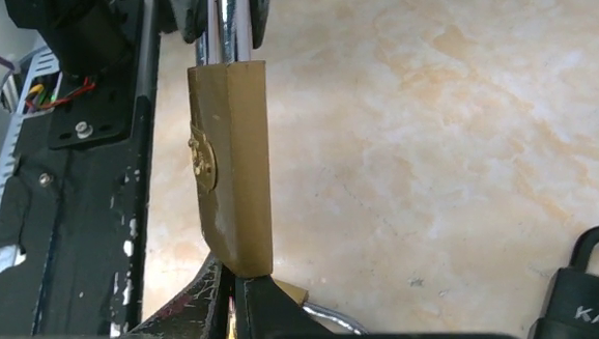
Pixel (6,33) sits 46.1 centimeters from the camera.
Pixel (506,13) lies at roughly 37.5 centimeters from the camera.
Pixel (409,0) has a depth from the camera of 40.0 centimeters.
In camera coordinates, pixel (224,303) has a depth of 9.6 centimeters.
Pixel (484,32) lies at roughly 36.6 centimeters from the camera.
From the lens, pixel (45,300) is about 27.1 centimeters away.
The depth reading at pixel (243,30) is 9.9 centimeters.
